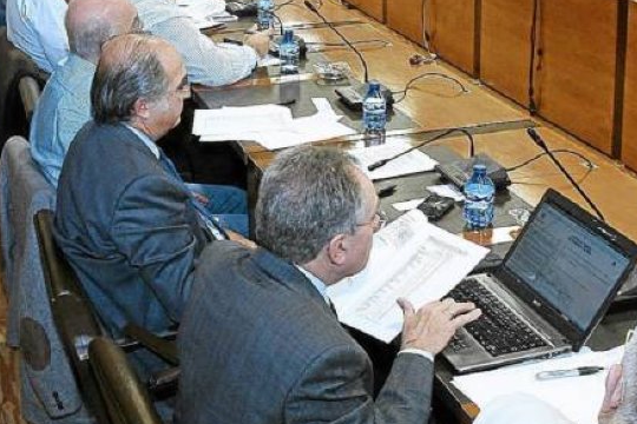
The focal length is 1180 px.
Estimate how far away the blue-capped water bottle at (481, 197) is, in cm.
249.6
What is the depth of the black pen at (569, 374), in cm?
192.6
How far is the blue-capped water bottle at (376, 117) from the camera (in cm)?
309.6
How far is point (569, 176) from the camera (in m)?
2.78
